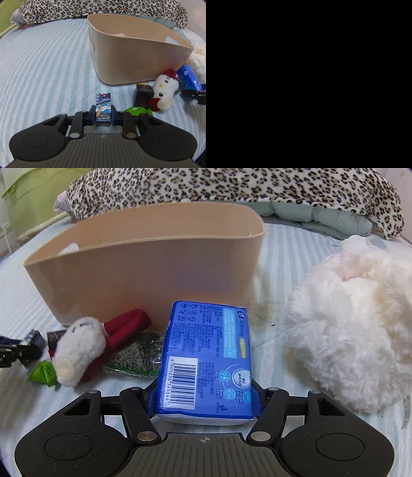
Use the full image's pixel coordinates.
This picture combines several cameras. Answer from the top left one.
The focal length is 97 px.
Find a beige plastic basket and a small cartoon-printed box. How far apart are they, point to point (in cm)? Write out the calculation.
Beige plastic basket: at (135, 54), depth ≈ 13.9 cm
Small cartoon-printed box: at (103, 103), depth ≈ 14.3 cm
Gap across the image ≈ 8.9 cm
Depth gap = 14.3 − 13.9 = 0.4 cm
Total distance = √(gap across the image² + depth gap²) = √(8.9² + 0.4²) = 8.9 cm
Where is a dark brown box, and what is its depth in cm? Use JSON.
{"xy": [143, 95], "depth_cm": 15.7}
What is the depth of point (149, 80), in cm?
22.5
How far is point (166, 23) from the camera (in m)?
0.542
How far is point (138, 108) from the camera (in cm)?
16.3
